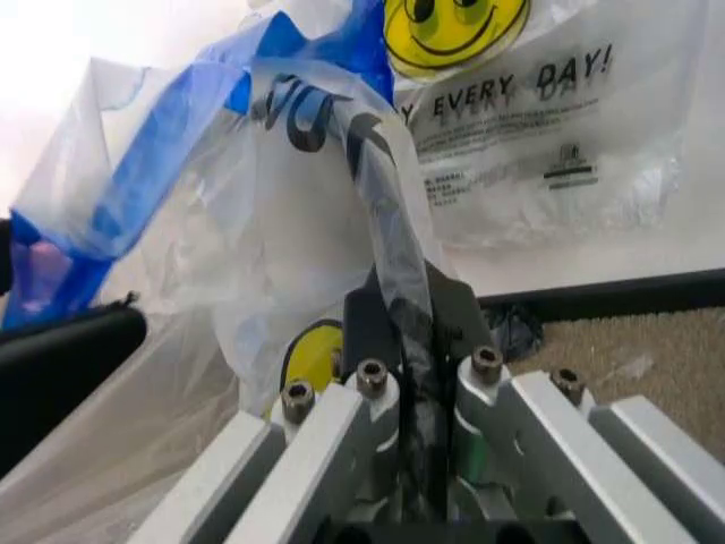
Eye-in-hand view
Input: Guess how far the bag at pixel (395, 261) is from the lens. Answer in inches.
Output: 4.3 inches
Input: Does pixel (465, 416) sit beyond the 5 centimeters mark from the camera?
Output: yes
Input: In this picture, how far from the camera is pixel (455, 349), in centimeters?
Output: 9.4 centimeters
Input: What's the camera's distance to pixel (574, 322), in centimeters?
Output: 51.6 centimeters
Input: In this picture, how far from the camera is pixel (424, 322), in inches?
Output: 4.1 inches
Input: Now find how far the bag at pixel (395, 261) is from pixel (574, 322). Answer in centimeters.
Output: 50.5 centimeters
